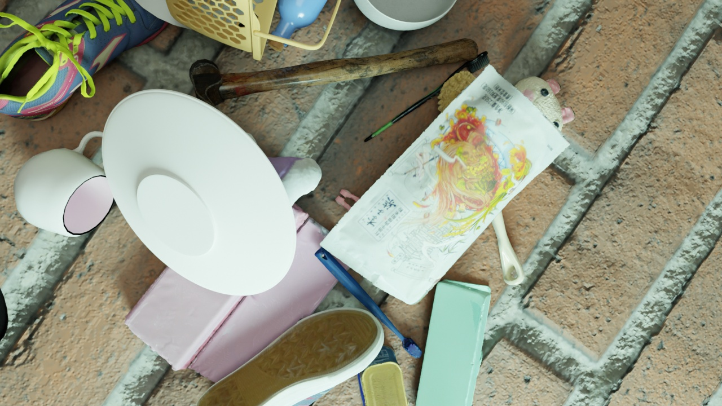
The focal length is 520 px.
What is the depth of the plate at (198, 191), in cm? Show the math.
Opposite edges: (120, 100), (275, 286)
Real size across the view ≈ 23.3 cm
Size in pixels = √((275 − 120)² + (286 − 100)²) = 242 px
Distance from the camera = focal length × real size ÷ size in pixels = 520 × 23.3 ÷ 242 = 50.1 cm
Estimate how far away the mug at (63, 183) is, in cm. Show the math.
Opposite edges: (86, 133), (85, 233)
Real size across the view ≈ 10.8 cm
Size in pixels = √((86 − 85)² + (233 − 133)²) = 100 px
Distance from the camera = focal length × real size ÷ size in pixels = 520 × 10.8 ÷ 100 = 56.2 cm
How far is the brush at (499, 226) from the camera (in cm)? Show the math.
Opposite edges: (452, 75), (504, 281)
Real size across the view ≈ 25.8 cm
Size in pixels = √((504 − 452)² + (281 − 75)²) = 212 px
Distance from the camera = focal length × real size ÷ size in pixels = 520 × 25.8 ÷ 212 = 63.3 cm
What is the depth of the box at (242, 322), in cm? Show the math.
Opposite edges: (156, 352), (323, 227)
Real size across the view ≈ 24.4 cm
Size in pixels = √((323 − 156)² + (352 − 227)²) = 209 px
Distance from the camera = focal length × real size ÷ size in pixels = 520 × 24.4 ÷ 209 = 60.7 cm
